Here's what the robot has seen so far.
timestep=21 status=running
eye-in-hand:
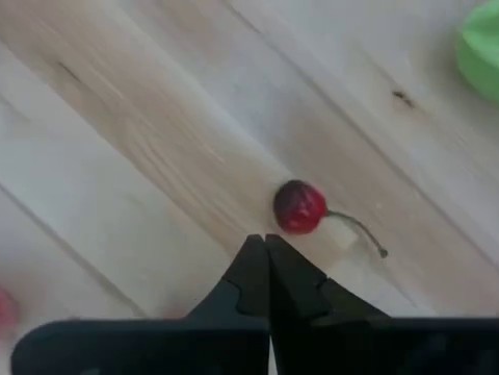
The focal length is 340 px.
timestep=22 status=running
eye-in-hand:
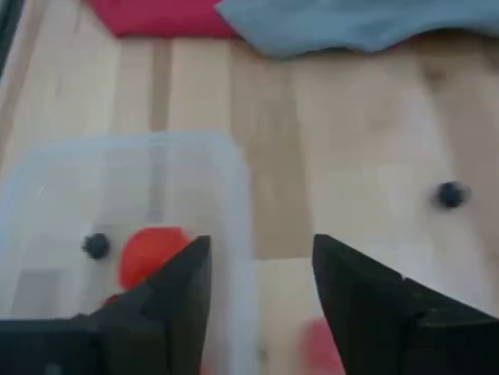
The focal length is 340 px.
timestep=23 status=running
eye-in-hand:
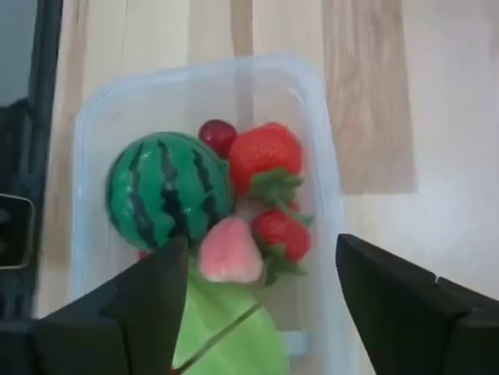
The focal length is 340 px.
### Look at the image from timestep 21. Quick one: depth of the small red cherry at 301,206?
13.9 centimetres.

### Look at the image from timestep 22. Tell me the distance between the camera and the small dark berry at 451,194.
19.5 centimetres.

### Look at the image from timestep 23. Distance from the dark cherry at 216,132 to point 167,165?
4.8 centimetres.

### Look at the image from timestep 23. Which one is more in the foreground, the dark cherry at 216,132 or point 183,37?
The dark cherry at 216,132.

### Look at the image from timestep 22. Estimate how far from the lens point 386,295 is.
6.8 centimetres.

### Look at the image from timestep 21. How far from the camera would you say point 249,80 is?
14.5 centimetres.

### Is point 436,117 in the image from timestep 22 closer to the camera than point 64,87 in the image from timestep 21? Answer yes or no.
No.

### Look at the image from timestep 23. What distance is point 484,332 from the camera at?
5.3 centimetres.

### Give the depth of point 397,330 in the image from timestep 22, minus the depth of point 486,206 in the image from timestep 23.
-11.9 centimetres.

